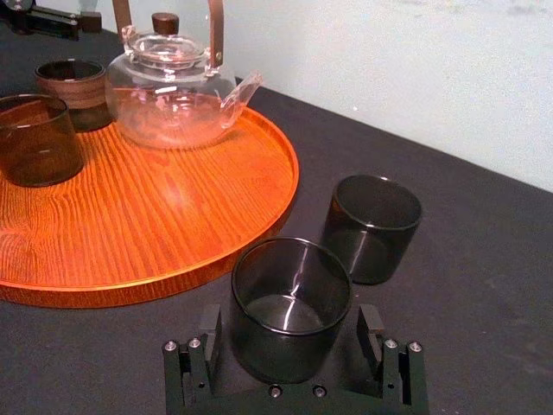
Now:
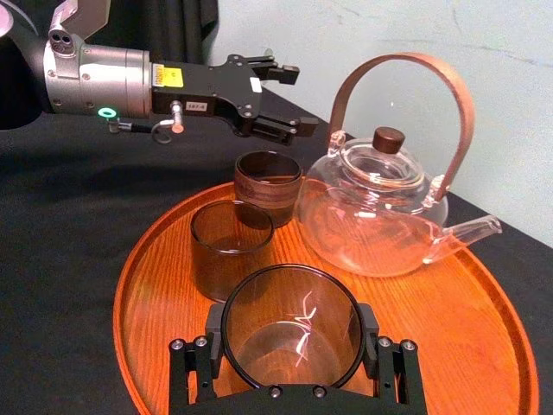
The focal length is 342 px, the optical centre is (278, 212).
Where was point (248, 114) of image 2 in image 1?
[18, 7]
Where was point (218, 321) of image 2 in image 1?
on the gripper
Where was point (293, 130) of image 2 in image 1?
[73, 22]
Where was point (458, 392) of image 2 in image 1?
[245, 205]
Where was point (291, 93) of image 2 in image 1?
hidden
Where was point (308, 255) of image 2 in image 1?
[129, 146]
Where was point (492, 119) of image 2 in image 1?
[280, 14]
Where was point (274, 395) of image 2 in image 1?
on the gripper
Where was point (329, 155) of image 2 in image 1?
[126, 52]
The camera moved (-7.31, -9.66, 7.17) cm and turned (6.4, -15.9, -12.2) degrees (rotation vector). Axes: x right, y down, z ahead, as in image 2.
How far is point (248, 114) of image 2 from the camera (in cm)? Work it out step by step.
Same point in image 1: (18, 7)
Lens distortion: small
Corrected for the turn = (18, 7) rotated by (-6.4, 15.9, 12.2) degrees = (188, 46)
Disparity in y = 46 − 114 = -68 px
Pixels from centre = 46 − 212 = -166 px
Depth = (focal length × move down − pixels from centre × move ahead) ÷ disparity = (342 × (-9.66) − (-166) × 7.17) ÷ (-68) = (-3303.72 − (-1190.22)) ÷ (-68) = -2113.5 ÷ (-68) = 31.1 cm
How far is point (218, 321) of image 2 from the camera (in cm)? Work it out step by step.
Same point in image 1: it moves with the camera, so can't triangulate
Depth by eye ≈ 16.6 cm
